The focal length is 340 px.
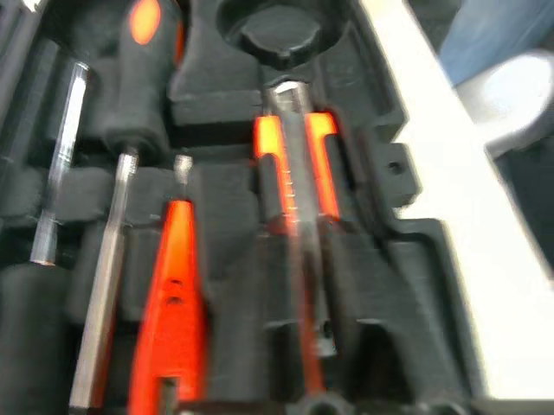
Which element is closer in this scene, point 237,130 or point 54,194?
point 54,194

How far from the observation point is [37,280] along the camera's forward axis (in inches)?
3.72

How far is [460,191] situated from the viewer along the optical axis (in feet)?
0.441

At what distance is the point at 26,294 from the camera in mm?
92

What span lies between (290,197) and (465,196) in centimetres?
7.5

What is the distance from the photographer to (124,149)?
12.0 centimetres

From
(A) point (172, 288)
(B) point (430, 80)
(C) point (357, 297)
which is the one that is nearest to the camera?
(C) point (357, 297)

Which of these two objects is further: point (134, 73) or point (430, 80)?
point (430, 80)

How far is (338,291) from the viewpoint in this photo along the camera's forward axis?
0.069 metres

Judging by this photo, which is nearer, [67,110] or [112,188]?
[112,188]

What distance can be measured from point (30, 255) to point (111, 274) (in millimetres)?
27

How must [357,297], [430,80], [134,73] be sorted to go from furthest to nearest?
[430,80], [134,73], [357,297]

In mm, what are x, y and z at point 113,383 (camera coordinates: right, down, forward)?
(-44, 48, 91)

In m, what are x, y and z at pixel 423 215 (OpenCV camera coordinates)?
(0.056, 0.003, 0.129)

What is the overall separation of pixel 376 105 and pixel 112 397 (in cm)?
12.4

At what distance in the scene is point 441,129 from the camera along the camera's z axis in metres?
0.149

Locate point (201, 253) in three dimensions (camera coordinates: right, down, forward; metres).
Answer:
(-0.022, 0.013, 0.099)

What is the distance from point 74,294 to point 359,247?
3.16 inches

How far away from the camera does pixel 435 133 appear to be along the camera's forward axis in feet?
0.485

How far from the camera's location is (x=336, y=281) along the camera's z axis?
0.072 m

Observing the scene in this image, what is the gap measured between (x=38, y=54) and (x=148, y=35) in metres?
0.045

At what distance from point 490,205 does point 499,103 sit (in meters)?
0.240

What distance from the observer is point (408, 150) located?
109mm
